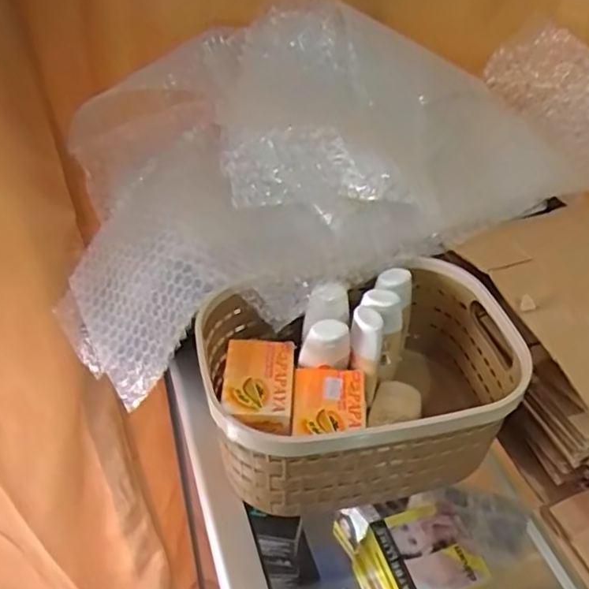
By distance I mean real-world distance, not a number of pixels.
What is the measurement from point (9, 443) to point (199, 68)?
1.560ft

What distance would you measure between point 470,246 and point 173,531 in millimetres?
792

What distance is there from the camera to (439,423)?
1.213ft

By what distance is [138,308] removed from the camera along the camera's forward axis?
50.1 centimetres

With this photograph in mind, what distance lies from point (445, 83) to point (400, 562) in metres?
0.437

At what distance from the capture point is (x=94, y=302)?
1.780 ft

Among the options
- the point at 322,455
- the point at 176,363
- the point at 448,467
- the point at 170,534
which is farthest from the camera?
the point at 170,534

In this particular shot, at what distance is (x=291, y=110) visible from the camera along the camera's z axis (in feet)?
1.840

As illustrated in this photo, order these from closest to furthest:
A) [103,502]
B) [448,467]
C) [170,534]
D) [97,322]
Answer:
[448,467]
[97,322]
[103,502]
[170,534]

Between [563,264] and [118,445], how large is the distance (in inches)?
24.27

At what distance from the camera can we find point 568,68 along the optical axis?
1.843 feet

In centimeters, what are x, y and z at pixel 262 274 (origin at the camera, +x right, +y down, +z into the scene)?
(-2.3, -1.4, 45.6)

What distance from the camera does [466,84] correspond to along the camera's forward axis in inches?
22.86

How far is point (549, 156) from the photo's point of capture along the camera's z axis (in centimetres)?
54.7

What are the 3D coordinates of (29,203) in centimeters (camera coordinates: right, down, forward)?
(-23.6, -8.1, 55.0)

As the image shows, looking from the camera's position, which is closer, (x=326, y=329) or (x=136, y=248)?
(x=326, y=329)

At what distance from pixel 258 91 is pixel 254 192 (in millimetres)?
118

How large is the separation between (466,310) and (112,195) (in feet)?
1.058

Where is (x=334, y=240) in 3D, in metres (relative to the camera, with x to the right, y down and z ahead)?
(0.032, -0.043, 0.494)

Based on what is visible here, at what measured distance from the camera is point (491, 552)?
624 mm

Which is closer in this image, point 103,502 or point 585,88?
point 585,88

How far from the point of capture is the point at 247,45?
1.781 feet

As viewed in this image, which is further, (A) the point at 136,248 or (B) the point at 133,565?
(B) the point at 133,565
